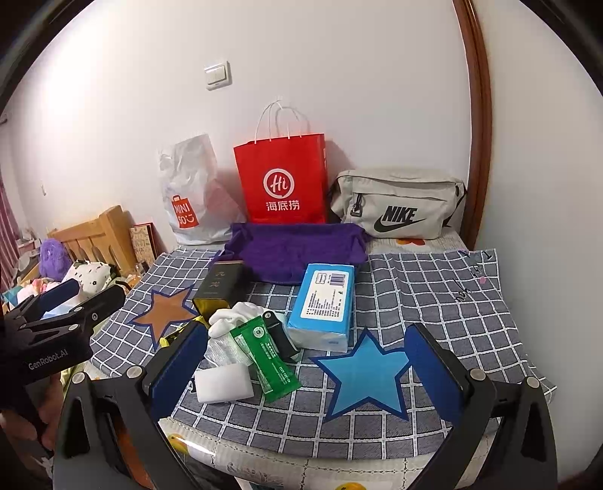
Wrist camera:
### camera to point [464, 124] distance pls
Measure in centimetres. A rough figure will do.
Around 51 centimetres

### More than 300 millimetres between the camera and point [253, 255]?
Yep

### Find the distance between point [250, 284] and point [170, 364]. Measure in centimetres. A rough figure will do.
Around 44 centimetres

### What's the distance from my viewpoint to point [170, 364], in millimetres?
Around 72 millimetres

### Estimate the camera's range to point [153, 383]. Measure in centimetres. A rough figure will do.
Around 6 centimetres

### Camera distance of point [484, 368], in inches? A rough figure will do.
Around 10 inches

